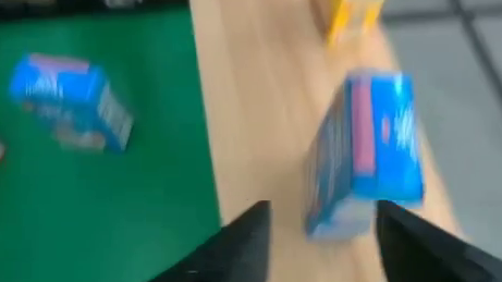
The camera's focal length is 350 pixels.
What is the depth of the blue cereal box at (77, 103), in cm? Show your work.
Physical size ≈ 12.8 cm
Endpoints: (11, 84), (131, 119)
Apparent size = sqrt((131 - 11)^2 + (119 - 84)^2) = 125 px
Distance from the camera = focal length * physical size / apparent size = 350 * 12.8 / 125 = 35.8 cm
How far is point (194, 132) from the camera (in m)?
0.460
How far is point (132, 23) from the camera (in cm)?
50.8
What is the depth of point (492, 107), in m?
1.565
